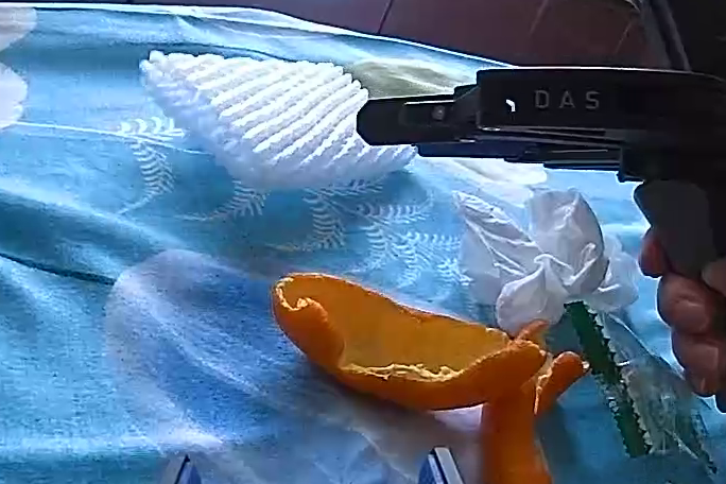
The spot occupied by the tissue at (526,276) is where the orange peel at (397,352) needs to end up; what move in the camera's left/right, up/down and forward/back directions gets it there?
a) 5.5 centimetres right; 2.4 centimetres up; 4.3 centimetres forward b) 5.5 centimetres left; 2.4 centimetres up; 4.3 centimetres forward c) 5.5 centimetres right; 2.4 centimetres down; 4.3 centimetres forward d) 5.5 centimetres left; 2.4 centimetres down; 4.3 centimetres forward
a)

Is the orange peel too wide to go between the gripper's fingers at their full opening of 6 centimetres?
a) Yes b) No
b)

